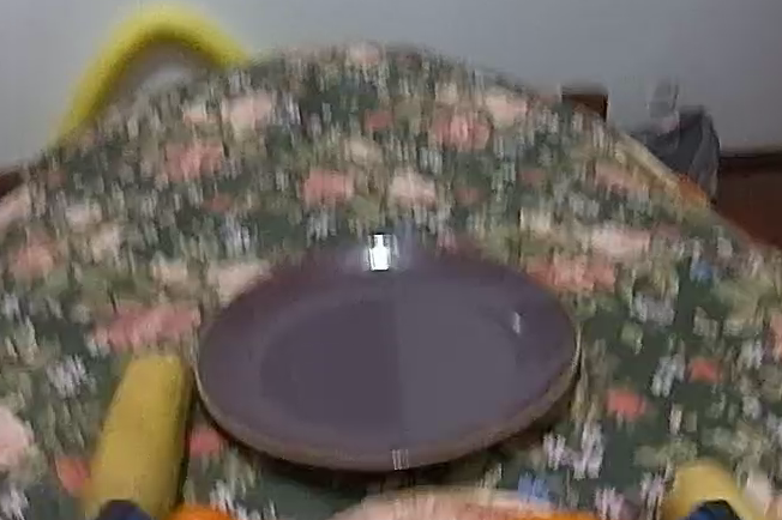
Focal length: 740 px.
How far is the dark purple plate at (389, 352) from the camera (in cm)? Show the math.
Real size ≈ 19.2 cm
Edges: (201, 399), (565, 311)
Size in the image = √((565 − 201)² + (399 − 311)²) = 374 px
Distance = focal length × real size / size in the image = 740 × 19.2 / 374 = 38.0 cm
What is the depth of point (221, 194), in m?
0.565
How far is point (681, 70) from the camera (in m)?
1.832
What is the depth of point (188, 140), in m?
0.654
